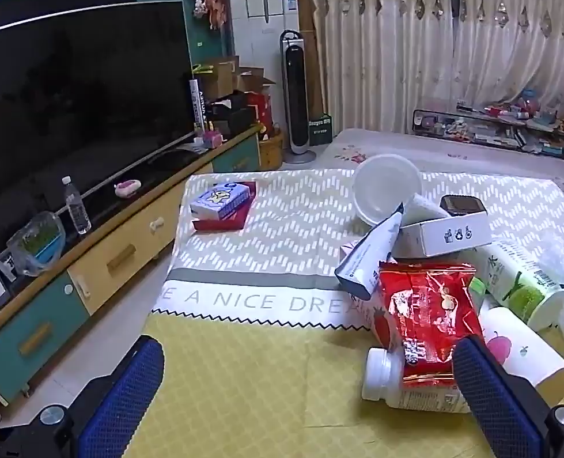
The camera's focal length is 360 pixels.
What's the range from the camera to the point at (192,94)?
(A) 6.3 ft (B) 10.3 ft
(A) 6.3 ft
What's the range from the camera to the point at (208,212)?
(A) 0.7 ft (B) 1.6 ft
(B) 1.6 ft
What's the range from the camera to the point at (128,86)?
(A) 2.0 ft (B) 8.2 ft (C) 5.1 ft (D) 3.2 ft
(C) 5.1 ft
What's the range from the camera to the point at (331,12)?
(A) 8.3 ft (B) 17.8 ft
(A) 8.3 ft
